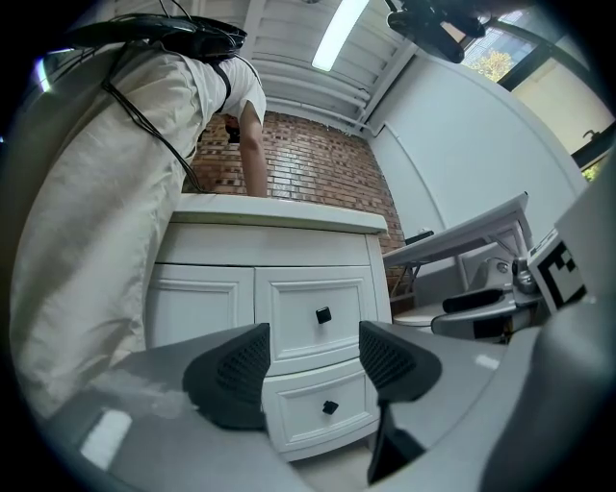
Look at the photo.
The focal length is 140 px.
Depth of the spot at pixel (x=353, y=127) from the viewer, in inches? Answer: 64.9 inches.
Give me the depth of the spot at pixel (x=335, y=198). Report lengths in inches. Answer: 42.2 inches.
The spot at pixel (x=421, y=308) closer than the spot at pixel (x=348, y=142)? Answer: Yes.
